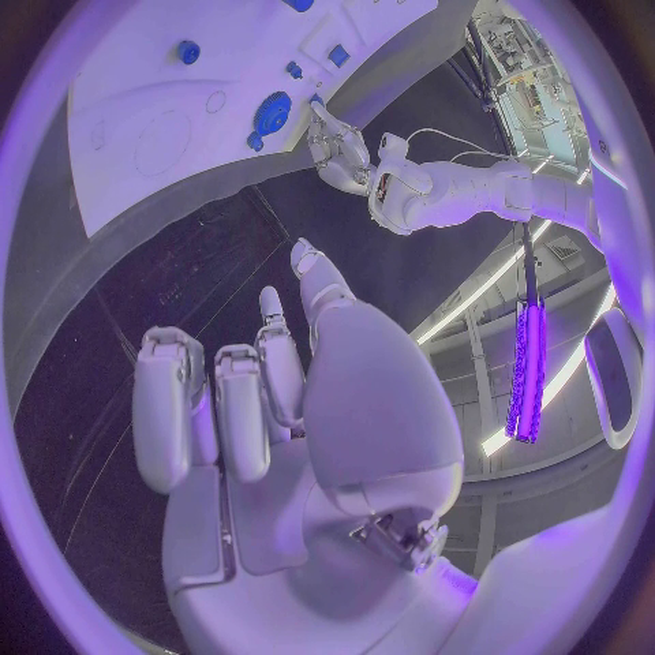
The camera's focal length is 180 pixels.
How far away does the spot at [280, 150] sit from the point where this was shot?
31 cm
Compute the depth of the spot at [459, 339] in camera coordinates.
245 cm
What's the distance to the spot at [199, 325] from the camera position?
67 cm
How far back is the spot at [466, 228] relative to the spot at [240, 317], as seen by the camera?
20 cm
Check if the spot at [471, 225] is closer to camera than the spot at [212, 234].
no
